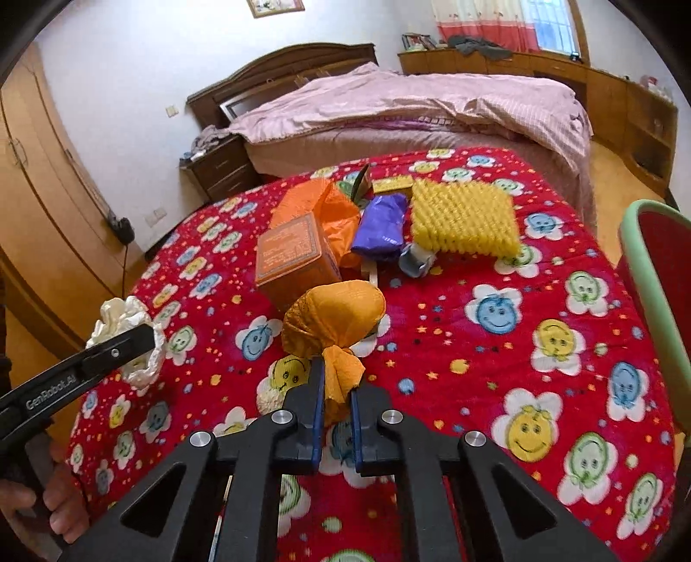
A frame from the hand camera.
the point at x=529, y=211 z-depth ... 7 inches
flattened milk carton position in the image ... can't see any flattened milk carton
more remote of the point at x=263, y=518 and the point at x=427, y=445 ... the point at x=427, y=445
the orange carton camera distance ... 6 inches
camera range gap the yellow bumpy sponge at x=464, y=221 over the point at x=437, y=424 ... 2 inches
